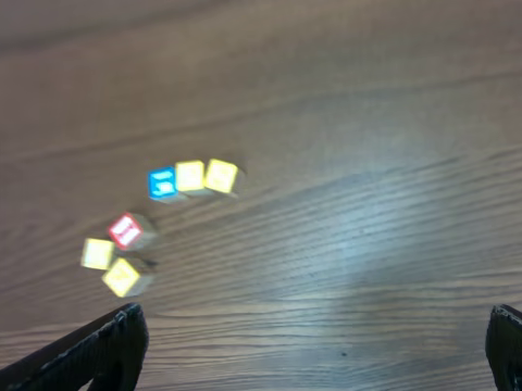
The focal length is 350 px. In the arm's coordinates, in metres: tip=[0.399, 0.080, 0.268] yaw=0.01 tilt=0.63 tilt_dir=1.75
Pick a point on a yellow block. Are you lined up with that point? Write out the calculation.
Yellow block: at (222, 172)
Going straight down, the gripper lands at: (348, 279)
Gap right in the image ≈ -0.129 m
Gap up in the image ≈ 0.107 m
Image right, in the arm's axes = (cos(yaw), sin(yaw)) = (cos(0.01), sin(0.01)) = (1.000, 0.010)
Image up, in the arm's axes = (-sin(yaw), cos(yaw)) = (-0.010, 1.000)
Move = gap right × image right + gap up × image up = -0.129 × (1.000, 0.010) + 0.107 × (-0.010, 1.000) = (-0.130, 0.106) m
New position = tip + move = (0.399, 0.080) + (-0.130, 0.106) = (0.269, 0.186) m
Distance to move = √((-0.130)² + 0.106²) = 0.168 m
Lined up (within 0.02 m)? 0.168 ≥ 0.02, so no
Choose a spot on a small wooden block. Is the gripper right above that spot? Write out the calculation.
Small wooden block: at (127, 277)
Going straight down, the gripper lands at: (348, 279)
Gap right in the image ≈ -0.226 m
Gap up in the image ≈ -0.002 m
Image right, in the arm's axes = (cos(yaw), sin(yaw)) = (cos(0.01), sin(0.01)) = (1.000, 0.010)
Image up, in the arm's axes = (-sin(yaw), cos(yaw)) = (-0.010, 1.000)
Move = gap right × image right + gap up × image up = -0.226 × (1.000, 0.010) + (-0.002) × (-0.010, 1.000) = (-0.226, -0.004) m
New position = tip + move = (0.399, 0.080) + (-0.226, -0.004) = (0.173, 0.076) m
Distance to move = √((-0.226)² + (-0.004)²) = 0.226 m
Lined up (within 0.02 m)? 0.226 ≥ 0.02, so no
